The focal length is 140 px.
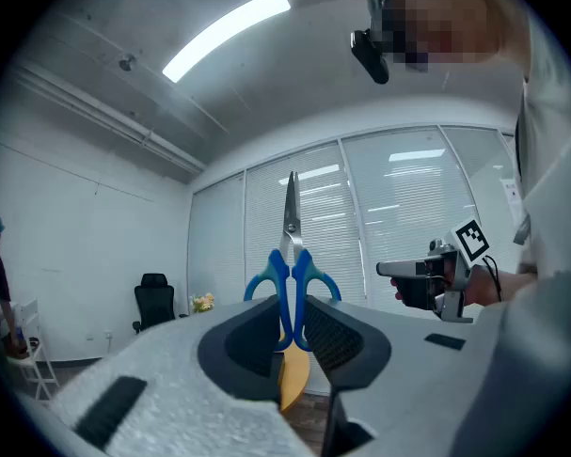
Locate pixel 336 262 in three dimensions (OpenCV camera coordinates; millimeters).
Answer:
(396, 270, 1054)

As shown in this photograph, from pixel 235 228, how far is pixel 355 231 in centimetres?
119.5

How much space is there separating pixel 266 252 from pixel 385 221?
1.053 metres

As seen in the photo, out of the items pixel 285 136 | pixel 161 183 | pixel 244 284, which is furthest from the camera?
pixel 161 183

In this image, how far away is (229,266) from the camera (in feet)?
4.770

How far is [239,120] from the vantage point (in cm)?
198.0

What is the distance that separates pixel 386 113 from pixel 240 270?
2.303 metres

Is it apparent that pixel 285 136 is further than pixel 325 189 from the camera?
Yes

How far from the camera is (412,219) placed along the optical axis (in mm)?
867

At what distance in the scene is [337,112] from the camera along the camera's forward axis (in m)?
1.299

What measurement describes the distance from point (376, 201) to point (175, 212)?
2.656m

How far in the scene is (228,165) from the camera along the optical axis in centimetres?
179.0

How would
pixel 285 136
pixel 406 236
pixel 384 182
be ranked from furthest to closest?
pixel 285 136 > pixel 384 182 > pixel 406 236

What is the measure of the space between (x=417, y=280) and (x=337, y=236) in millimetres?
962

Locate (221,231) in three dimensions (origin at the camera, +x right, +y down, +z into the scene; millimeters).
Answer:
(-755, 39, 1600)

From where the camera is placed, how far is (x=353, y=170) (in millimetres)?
1130

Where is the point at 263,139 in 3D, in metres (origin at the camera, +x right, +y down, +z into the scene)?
(-0.282, -1.133, 1.626)

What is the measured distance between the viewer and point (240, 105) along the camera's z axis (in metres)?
1.835

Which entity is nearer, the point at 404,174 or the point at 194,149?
the point at 404,174

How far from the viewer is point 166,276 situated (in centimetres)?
164.3

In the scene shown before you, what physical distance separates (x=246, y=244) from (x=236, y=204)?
1.661ft

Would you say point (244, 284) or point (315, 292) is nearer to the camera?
point (315, 292)

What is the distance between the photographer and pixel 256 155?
1611 millimetres
